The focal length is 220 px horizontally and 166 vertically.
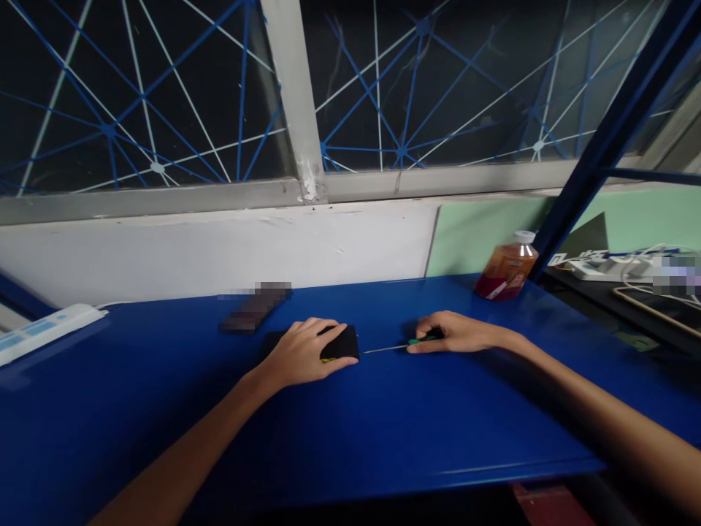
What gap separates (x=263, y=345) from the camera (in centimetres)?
37.8

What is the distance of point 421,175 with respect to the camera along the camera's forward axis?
50.0 centimetres

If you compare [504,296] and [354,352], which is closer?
[354,352]

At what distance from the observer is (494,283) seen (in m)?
0.439

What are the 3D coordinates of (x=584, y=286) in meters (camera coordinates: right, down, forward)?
(0.519, 0.069, 0.515)

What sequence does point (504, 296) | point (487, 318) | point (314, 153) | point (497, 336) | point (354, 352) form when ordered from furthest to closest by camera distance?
point (487, 318) > point (504, 296) > point (314, 153) > point (354, 352) > point (497, 336)

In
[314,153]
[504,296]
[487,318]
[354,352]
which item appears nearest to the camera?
[354,352]

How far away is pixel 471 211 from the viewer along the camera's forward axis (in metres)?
0.450

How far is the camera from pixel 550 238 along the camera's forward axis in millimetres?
483

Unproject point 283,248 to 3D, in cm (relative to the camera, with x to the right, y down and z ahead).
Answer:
(-13.8, -3.9, 45.4)

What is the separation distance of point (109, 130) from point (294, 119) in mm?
312

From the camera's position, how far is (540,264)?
0.542m

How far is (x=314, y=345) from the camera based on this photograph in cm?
31.1

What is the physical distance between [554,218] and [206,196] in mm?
704

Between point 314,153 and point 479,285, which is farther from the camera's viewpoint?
point 479,285

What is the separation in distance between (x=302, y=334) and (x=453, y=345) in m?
0.205

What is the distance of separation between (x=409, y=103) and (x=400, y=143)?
8.1 cm

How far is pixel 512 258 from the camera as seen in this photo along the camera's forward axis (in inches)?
15.48

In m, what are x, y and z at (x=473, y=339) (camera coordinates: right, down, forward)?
(0.157, 0.129, 0.296)

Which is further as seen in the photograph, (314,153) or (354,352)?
(314,153)

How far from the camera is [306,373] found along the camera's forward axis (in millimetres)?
293

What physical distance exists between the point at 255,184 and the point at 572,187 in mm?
590

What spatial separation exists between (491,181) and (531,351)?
464mm
